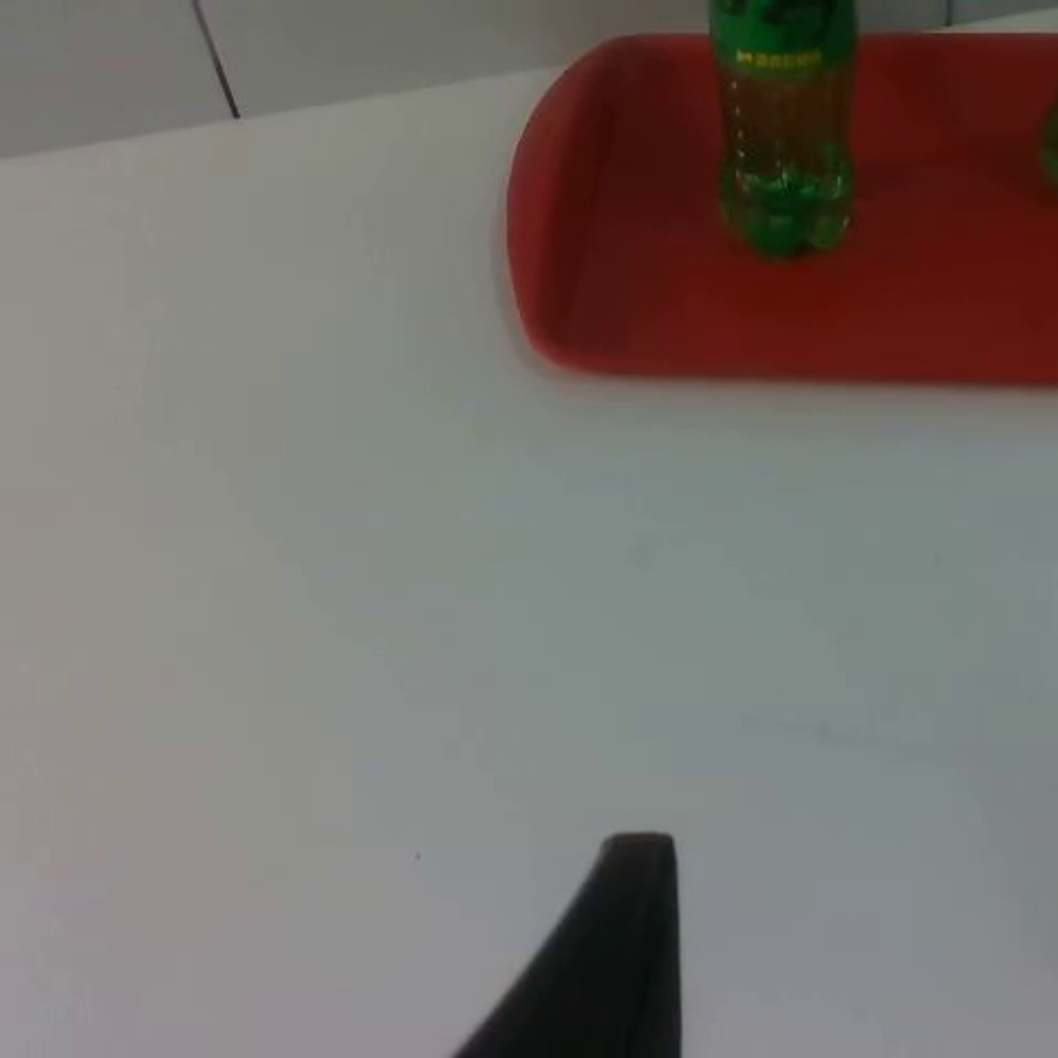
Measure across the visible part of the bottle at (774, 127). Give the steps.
Physical span: about 5.4 cm
Opposite edges: (726, 127), (849, 127)
Apparent span = 849 - 726 = 123 px
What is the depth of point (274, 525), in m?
0.533
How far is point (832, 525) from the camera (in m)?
0.522
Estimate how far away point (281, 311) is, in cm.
61.6
